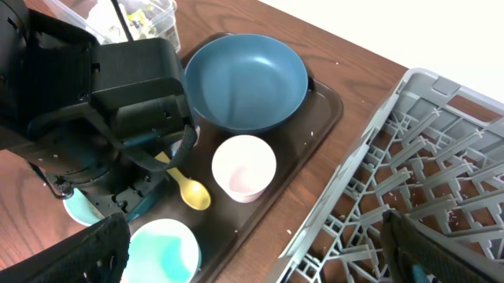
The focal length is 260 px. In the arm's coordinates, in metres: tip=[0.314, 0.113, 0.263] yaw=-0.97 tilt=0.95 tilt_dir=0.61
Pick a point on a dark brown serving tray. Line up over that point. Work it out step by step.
Dark brown serving tray: at (230, 216)
Going straight down, the gripper lands at: (251, 271)
Offset right in the picture ≈ -0.030 m
Offset up in the picture ≈ 0.068 m
Picture right, in the arm's axes = (cos(yaw), sin(yaw)) = (cos(-0.97), sin(-0.97)) = (0.565, -0.825)
Picture up, in the arm's axes = (-sin(yaw), cos(yaw)) = (0.825, 0.565)
Move = offset right · picture right + offset up · picture up = -0.030 · (0.565, -0.825) + 0.068 · (0.825, 0.565) = (0.039, 0.063) m
New position = tip + move = (0.314, 0.113) + (0.039, 0.063) = (0.353, 0.176) m
Length of the move = √(0.039² + 0.063²) = 0.074 m
Lined up before moving (within 0.02 m)? 0.074 ≥ 0.02, so no
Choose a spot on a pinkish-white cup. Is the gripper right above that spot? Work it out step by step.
Pinkish-white cup: at (244, 162)
Going straight down, the gripper lands at: (251, 271)
Offset right in the picture ≈ -0.009 m
Offset up in the picture ≈ 0.112 m
Picture right, in the arm's axes = (cos(yaw), sin(yaw)) = (cos(-0.97), sin(-0.97)) = (0.565, -0.825)
Picture up, in the arm's axes = (-sin(yaw), cos(yaw)) = (0.825, 0.565)
Move = offset right · picture right + offset up · picture up = -0.009 · (0.565, -0.825) + 0.112 · (0.825, 0.565) = (0.087, 0.071) m
New position = tip + move = (0.314, 0.113) + (0.087, 0.071) = (0.401, 0.184) m
Length of the move = √(0.087² + 0.071²) = 0.112 m
Lined up (within 0.02 m)? 0.112 ≥ 0.02, so no
